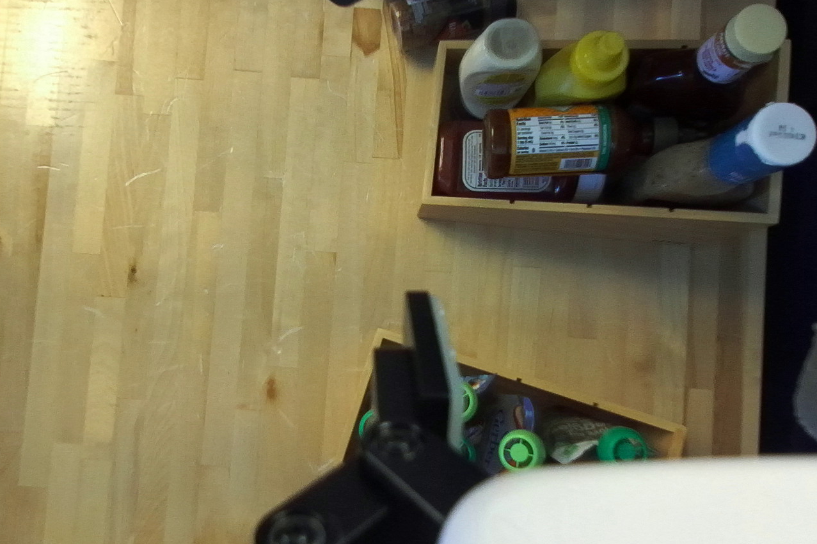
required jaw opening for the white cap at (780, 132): 4.3 centimeters.
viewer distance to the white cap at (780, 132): 42.7 centimeters.
